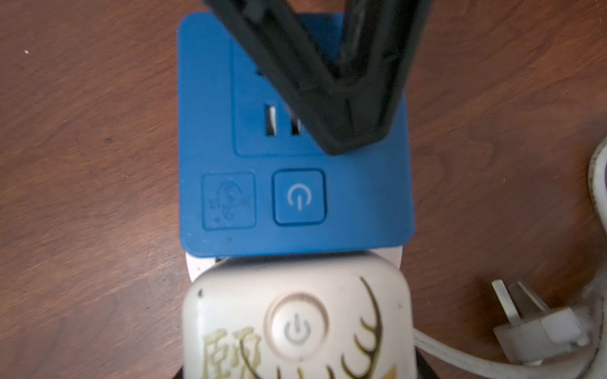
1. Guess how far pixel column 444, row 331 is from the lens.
6in
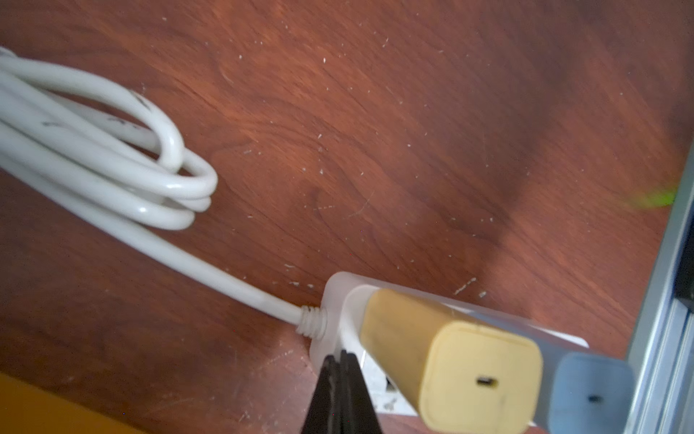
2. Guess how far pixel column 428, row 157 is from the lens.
6in
